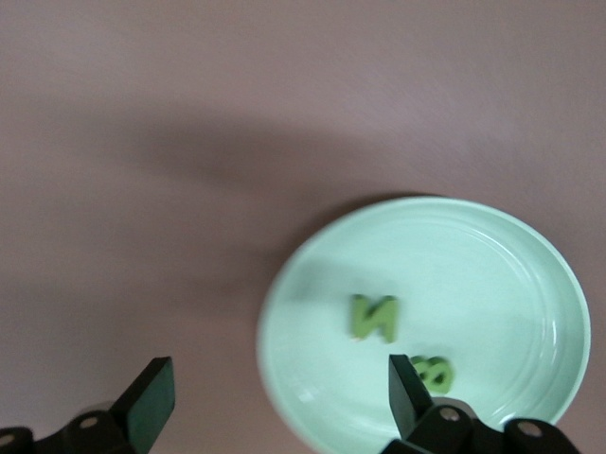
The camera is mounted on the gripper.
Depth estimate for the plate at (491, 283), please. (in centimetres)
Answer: Approx. 23.4 centimeters.
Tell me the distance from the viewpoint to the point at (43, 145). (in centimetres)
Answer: Approx. 23.5 centimeters.
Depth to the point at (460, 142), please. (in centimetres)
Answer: Approx. 21.7 centimeters.
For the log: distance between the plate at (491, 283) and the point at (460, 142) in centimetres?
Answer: Approx. 9.2 centimeters.
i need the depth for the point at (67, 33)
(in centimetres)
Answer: Approx. 21.6 centimeters.
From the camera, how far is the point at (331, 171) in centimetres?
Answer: Approx. 22.7 centimeters.
